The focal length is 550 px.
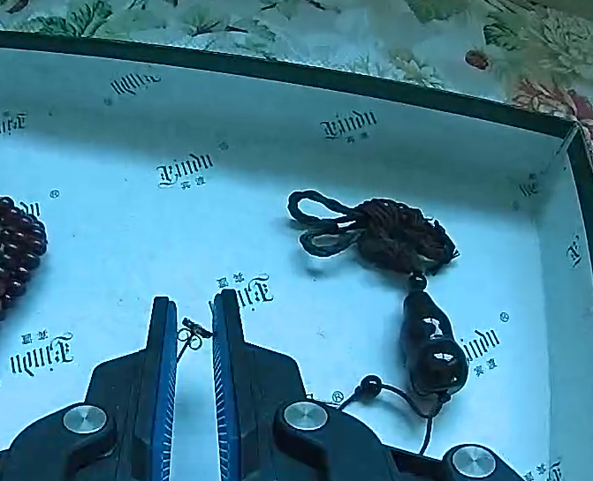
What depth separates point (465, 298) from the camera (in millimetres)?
165

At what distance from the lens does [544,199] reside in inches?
6.99

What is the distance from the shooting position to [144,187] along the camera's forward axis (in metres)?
0.17

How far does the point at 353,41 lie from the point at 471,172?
0.09 meters

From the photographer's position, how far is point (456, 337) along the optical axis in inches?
6.22

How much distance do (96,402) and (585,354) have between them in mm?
129

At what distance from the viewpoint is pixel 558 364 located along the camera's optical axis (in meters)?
0.15

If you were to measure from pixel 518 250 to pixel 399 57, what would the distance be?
0.342 ft

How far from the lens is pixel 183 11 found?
0.22m

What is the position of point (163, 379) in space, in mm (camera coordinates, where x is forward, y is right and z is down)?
(92, -23, 25)

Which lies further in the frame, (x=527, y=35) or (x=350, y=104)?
(x=527, y=35)

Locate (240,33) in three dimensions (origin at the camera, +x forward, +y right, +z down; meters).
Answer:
(0.219, -0.022, -0.089)

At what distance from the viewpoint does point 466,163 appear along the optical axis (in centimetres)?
17.8

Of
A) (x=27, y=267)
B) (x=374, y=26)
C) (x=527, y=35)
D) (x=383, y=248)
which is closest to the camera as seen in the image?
(x=27, y=267)

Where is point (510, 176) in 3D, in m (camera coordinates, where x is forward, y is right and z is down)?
(0.180, 0.076, -0.021)

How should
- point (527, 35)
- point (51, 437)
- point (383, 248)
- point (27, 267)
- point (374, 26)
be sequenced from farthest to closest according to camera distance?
point (527, 35)
point (374, 26)
point (383, 248)
point (27, 267)
point (51, 437)

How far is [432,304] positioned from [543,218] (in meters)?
0.06

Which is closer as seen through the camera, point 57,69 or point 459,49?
point 57,69

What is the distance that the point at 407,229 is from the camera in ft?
0.54

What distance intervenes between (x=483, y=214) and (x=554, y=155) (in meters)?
0.03

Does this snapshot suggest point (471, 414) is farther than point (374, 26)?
No

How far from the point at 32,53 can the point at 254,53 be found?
0.09 meters

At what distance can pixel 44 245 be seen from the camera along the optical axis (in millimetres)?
146
